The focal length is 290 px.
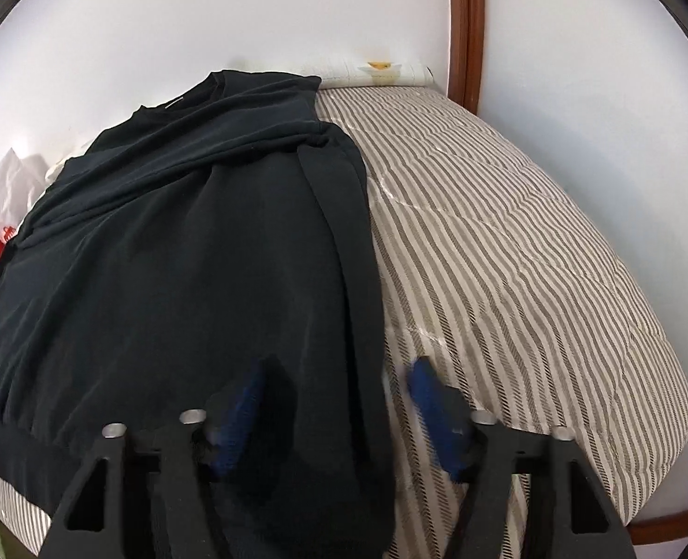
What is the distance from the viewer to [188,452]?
58 mm

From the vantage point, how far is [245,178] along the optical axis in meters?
0.211

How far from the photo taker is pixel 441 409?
8.2 cm

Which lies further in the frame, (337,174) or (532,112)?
(532,112)

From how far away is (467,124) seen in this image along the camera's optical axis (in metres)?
0.302

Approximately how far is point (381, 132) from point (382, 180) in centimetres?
10.8

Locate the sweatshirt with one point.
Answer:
[170,250]

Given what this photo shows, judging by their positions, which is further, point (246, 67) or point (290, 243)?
point (246, 67)

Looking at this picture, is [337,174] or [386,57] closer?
[337,174]

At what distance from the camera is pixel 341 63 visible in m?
0.409

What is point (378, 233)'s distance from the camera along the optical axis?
0.174 m

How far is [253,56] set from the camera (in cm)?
37.4

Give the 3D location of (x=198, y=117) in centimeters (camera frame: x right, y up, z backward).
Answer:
(-17.6, 20.1, -27.5)

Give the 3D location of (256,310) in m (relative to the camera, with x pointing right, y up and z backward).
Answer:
(-0.044, -0.015, -0.138)

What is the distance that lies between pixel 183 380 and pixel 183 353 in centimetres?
1.4

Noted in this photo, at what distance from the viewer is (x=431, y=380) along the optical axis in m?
0.099

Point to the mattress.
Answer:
(518, 250)

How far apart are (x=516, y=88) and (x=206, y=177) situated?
49.3cm

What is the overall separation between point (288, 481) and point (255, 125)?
29.8cm
